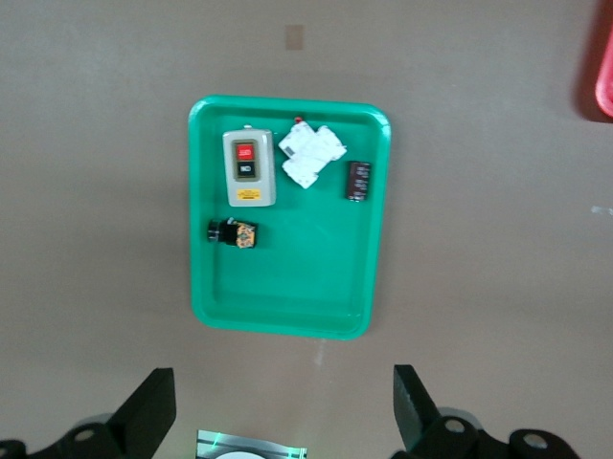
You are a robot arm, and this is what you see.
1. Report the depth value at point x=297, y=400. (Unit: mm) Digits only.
613
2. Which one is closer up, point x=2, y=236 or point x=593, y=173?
point x=593, y=173
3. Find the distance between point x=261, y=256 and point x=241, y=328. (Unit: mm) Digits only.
111
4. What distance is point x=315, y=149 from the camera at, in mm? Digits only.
474
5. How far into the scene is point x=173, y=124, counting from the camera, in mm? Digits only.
513
